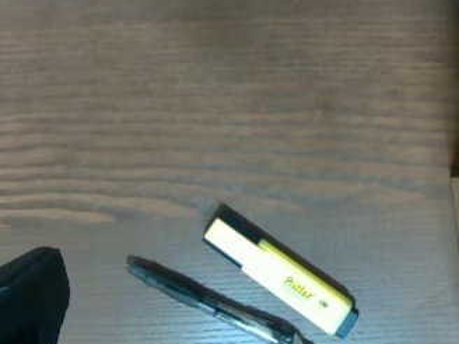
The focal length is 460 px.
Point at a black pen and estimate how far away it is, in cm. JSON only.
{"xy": [263, 325], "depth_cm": 30.8}
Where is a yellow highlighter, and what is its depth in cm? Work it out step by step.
Pixel: (232, 237)
Edges: (211, 220), (351, 326)
Span in the image = √((351 − 211)² + (326 − 220)²) = 176 px
Real span ≈ 11.6 cm
Distance = focal length × real span / span in the image = 460 × 11.6 / 176 = 30.3 cm
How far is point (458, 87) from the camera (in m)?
0.333
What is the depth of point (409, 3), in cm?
34.0
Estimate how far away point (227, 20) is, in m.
0.337
